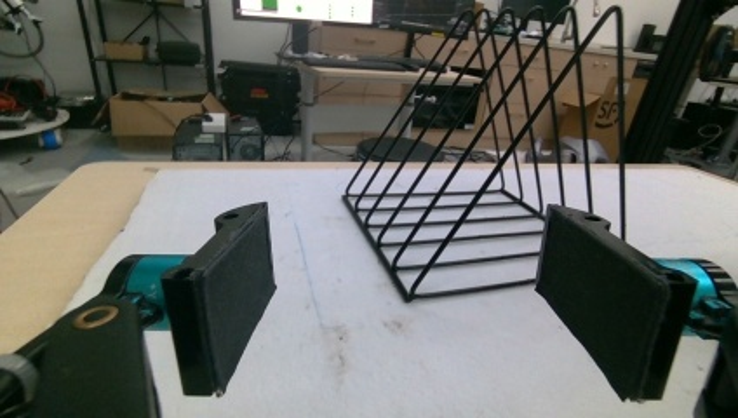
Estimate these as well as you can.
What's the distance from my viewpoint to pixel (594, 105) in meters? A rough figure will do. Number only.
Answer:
2.7
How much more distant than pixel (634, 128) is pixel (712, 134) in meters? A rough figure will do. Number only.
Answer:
1.3
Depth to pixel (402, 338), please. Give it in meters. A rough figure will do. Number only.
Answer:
0.2
